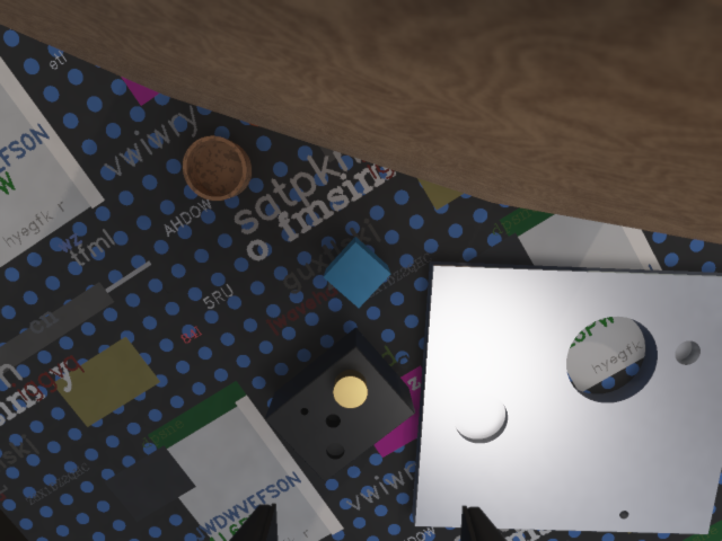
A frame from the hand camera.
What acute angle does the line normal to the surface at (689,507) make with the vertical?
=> about 0°
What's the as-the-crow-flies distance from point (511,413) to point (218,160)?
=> about 0.21 meters
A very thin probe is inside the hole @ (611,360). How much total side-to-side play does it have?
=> about 0.05 meters
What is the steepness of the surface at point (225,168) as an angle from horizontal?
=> about 0°
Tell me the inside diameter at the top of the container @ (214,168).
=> about 0.03 meters
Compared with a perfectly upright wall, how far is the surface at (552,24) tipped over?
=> about 0°
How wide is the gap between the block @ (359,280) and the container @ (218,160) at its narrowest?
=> about 0.06 meters
